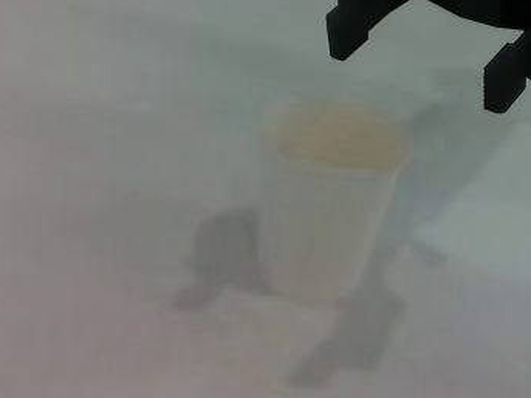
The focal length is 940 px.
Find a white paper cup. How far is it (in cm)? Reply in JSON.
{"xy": [346, 172], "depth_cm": 40.6}
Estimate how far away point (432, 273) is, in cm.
48.7
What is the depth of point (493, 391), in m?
0.42
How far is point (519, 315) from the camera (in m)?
0.47
